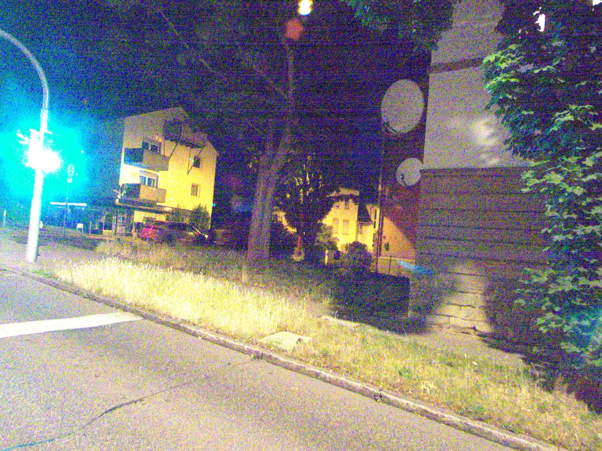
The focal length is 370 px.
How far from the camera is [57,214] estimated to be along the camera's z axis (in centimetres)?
3292

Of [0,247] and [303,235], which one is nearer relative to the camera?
[0,247]

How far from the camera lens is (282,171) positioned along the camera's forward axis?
1232 centimetres

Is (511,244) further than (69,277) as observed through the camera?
No

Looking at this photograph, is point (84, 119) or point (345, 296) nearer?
point (345, 296)

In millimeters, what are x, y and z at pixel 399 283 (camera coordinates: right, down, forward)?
(3673, 2120, 14071)

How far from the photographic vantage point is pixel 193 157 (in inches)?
1394

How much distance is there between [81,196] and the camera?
1225 inches

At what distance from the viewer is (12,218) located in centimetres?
2396

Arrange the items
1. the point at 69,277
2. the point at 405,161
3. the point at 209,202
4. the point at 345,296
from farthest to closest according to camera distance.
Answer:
1. the point at 209,202
2. the point at 345,296
3. the point at 405,161
4. the point at 69,277

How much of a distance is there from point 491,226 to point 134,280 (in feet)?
22.5

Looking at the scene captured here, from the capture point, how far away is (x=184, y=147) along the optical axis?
34388mm

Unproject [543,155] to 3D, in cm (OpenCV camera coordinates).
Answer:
(267, -74, 424)

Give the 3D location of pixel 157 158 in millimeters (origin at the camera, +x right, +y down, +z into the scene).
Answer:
(-11837, -5324, 30205)

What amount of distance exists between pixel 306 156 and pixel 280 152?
1868 mm

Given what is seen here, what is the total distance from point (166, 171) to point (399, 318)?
29.4 m

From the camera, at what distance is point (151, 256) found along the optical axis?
470 inches

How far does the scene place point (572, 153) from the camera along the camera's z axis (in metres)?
4.09

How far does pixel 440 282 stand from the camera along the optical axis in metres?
7.12

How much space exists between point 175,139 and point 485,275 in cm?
2992

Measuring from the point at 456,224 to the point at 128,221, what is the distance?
29.1 m

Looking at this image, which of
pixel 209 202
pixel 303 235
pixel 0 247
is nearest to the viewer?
pixel 0 247

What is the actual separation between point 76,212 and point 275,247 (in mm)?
21291
